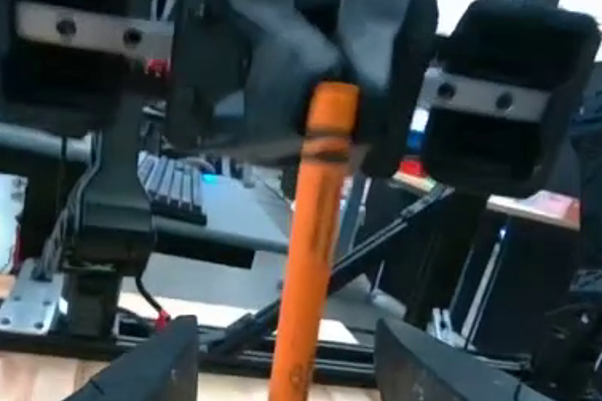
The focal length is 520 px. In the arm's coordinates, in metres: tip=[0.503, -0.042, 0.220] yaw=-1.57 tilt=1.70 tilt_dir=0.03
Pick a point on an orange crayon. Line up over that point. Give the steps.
Orange crayon: at (336, 98)
Where the gripper would land: (290, 339)
Offset right in the picture ≈ -0.005 m (measured in the arm's xy plane; from this camera angle, the point appears right of the landing spot)
Offset up in the picture ≈ -0.010 m (measured in the arm's xy plane; from this camera angle, the point appears above the landing spot)
Picture right, in the arm's axes = (cos(yaw), sin(yaw)) = (cos(-1.57), sin(-1.57)) = (0.001, -1.000)
Picture up, in the arm's axes = (-sin(yaw), cos(yaw)) = (1.000, 0.001)
Move = offset right · picture right + offset up · picture up = -0.005 · (0.001, -1.000) + (-0.010) · (1.000, 0.001) = (-0.010, 0.005) m
Target = tip + move = (0.503, -0.042) + (-0.010, 0.005) = (0.493, -0.037) m
Length of the move = √((-0.010)² + 0.005²) = 0.011 m
Already lined up (within 0.02 m)? 0.011 < 0.02, so yes
